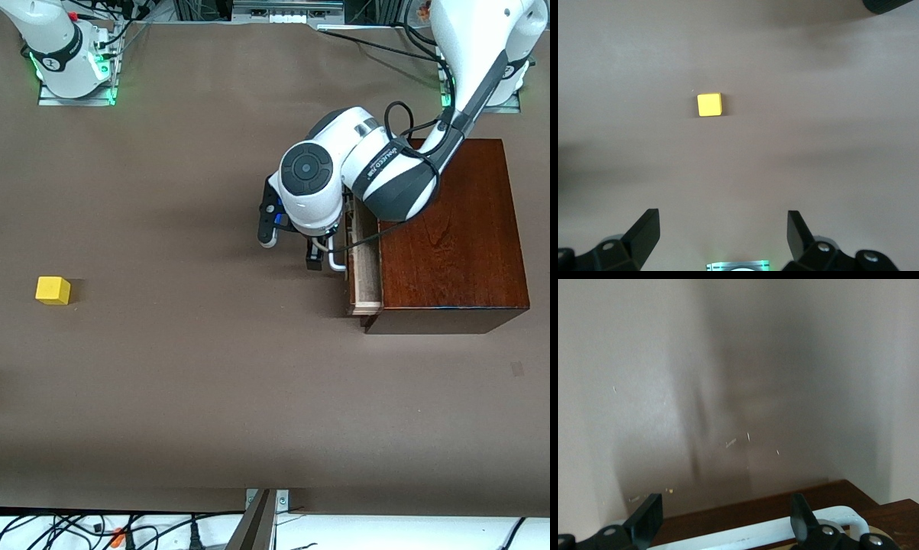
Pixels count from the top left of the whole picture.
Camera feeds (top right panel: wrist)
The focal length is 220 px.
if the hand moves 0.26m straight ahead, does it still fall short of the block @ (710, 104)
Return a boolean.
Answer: True
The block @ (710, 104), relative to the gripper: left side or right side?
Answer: left
